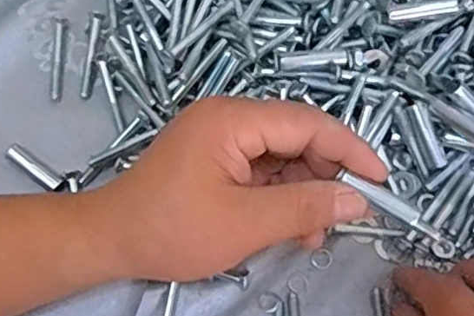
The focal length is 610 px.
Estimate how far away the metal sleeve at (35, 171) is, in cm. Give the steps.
Edges: (6, 149), (63, 190)
Actual size ≈ 4.1 cm
Size in pixels = √((63 − 6)² + (190 − 149)²) = 70 px
Depth = focal length × actual size / size in pixels = 610 × 4.1 / 70 = 35.7 cm
